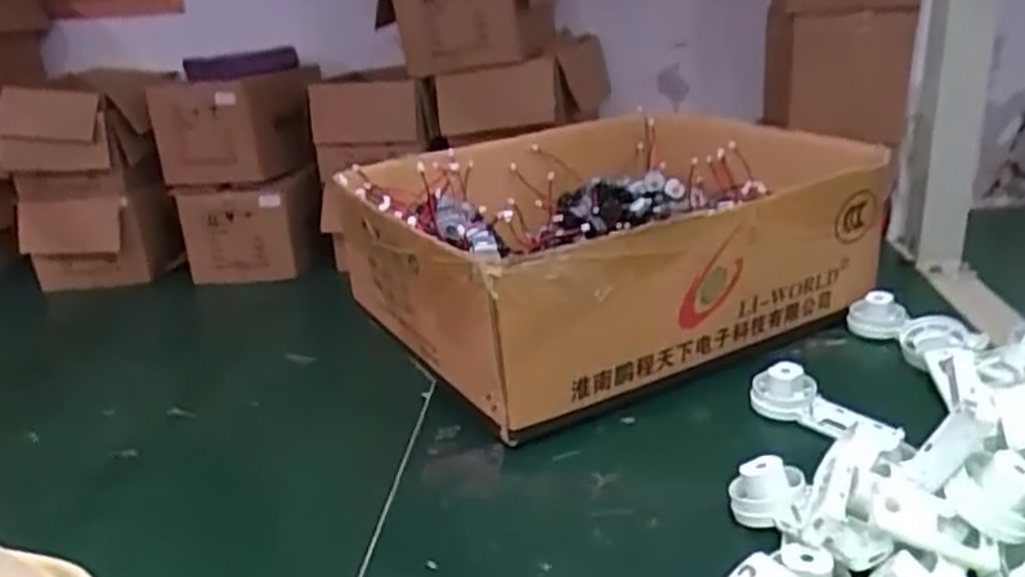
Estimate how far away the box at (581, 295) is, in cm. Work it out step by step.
Endpoints: (353, 295), (890, 192)
Physical size ~ 46.3 cm
Apparent size = sqrt((890 - 353)**2 + (295 - 192)**2) = 547 px
Focal length ~ 810 px
Distance = focal length * physical size / apparent size = 810 * 46.3 / 547 = 68.6 cm
